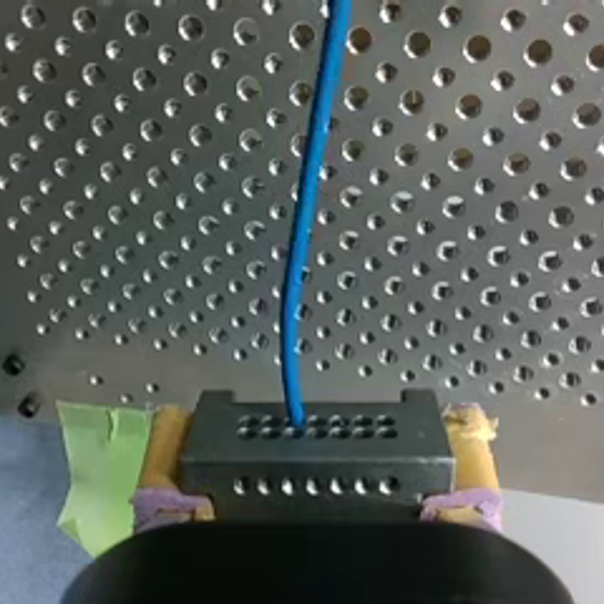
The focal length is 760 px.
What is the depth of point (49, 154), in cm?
31.3
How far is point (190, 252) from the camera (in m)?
0.331
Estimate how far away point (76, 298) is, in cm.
36.3
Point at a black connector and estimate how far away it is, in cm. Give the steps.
Location: (315, 446)
Opposite edges: (182, 455), (451, 455)
Size in pixels = 451 − 182 = 269 px
True size ≈ 3.9 cm
Depth = focal length × true size ÷ size in pixels = 760 × 3.9 ÷ 269 = 11.0 cm
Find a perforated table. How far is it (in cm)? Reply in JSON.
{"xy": [590, 252], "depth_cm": 29.6}
